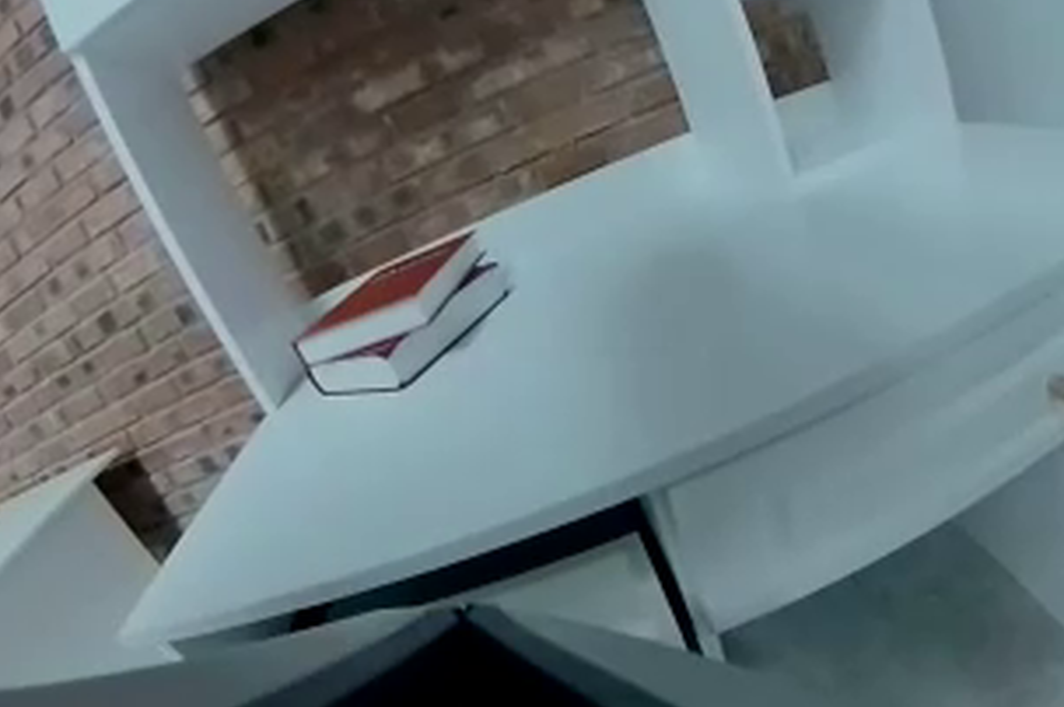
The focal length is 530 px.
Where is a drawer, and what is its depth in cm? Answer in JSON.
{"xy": [845, 491], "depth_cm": 28.9}
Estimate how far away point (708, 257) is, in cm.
48.9
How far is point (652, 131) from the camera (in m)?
0.816
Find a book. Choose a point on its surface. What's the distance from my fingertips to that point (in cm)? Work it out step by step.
Where the fingertips would meet: at (435, 595), depth ≈ 10.7 cm
Book: at (383, 365), depth ≈ 51.5 cm
Ahead = object depth - fingertip depth = 51.5 - 10.7 = 40.8 cm
Right of the fingertips ≈ -7.6 cm
Down from the fingertips ≈ -3.3 cm
Straight-line distance = sqrt(ahead^2 + right^2 + down^2) = sqrt(40.8^2 + (-7.6)^2 + (-3.3)^2) = 41.6 cm
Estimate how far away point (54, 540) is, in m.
0.761
